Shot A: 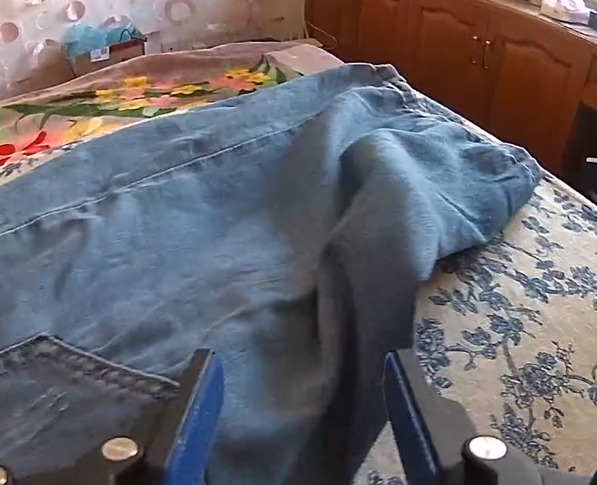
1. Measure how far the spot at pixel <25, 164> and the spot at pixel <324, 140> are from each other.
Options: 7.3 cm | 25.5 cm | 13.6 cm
25.5 cm
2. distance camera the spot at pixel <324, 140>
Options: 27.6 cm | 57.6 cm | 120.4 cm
27.6 cm
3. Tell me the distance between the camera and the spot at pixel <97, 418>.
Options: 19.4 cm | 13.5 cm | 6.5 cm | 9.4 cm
13.5 cm
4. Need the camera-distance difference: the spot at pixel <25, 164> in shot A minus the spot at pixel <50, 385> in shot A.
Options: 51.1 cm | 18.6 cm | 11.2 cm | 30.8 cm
18.6 cm
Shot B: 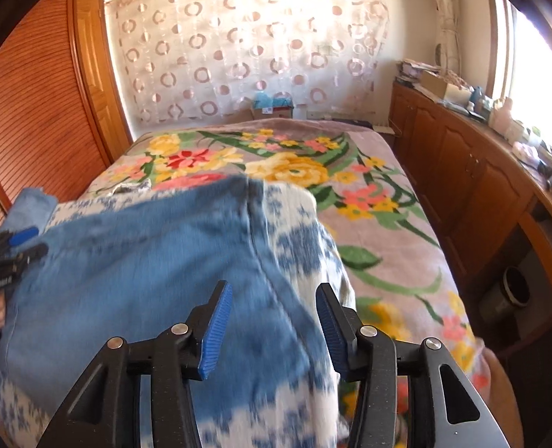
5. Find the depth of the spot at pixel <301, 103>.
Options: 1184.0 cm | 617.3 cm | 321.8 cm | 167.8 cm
167.8 cm
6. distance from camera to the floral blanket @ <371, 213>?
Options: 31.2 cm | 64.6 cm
64.6 cm
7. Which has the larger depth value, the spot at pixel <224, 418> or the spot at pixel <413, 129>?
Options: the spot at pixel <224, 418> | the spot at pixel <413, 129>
the spot at pixel <413, 129>
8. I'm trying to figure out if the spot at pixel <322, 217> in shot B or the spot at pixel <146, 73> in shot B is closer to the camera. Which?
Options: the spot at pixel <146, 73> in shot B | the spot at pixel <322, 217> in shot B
the spot at pixel <322, 217> in shot B
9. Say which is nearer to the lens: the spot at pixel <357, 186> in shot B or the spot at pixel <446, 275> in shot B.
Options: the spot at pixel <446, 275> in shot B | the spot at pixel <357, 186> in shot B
the spot at pixel <446, 275> in shot B
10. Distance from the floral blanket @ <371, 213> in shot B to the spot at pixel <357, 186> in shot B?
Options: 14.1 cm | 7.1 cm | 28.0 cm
14.1 cm
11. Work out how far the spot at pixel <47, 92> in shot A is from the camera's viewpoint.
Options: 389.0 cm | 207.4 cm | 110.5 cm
110.5 cm
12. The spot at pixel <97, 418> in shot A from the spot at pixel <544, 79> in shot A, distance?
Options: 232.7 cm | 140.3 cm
140.3 cm
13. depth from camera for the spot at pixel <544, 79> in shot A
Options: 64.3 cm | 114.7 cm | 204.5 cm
114.7 cm
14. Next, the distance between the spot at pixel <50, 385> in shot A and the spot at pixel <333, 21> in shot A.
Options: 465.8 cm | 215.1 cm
215.1 cm
